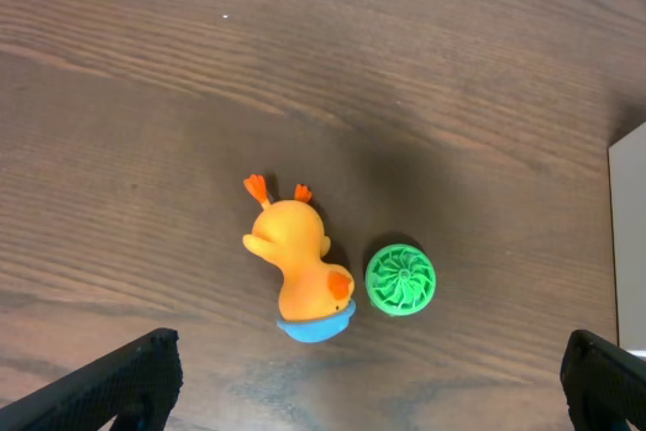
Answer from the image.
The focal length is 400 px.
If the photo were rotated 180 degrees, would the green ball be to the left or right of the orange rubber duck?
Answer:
left
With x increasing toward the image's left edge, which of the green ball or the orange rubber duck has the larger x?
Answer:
the orange rubber duck
